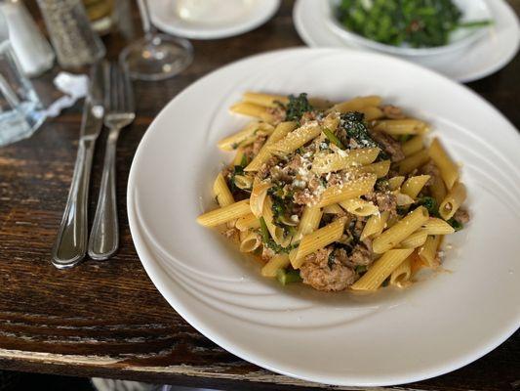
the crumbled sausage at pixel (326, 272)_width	1.6 in.
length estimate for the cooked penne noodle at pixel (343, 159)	2.0 in.
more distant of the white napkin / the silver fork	The white napkin.
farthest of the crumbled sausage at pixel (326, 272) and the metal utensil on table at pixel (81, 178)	The metal utensil on table.
